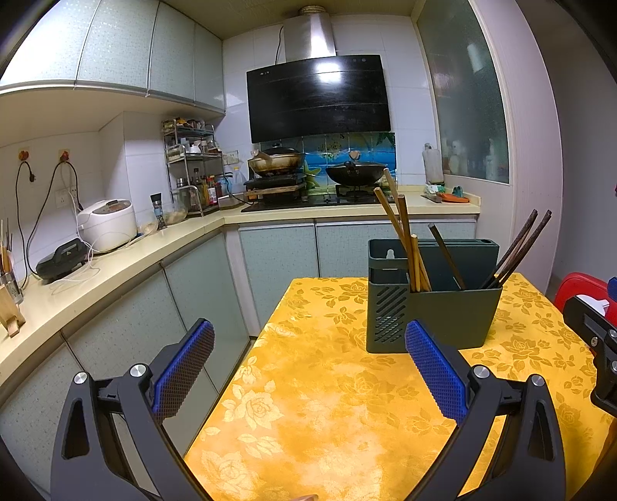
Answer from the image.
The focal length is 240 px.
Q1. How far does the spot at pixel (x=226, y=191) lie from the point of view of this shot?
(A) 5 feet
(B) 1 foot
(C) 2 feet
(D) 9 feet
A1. (A)

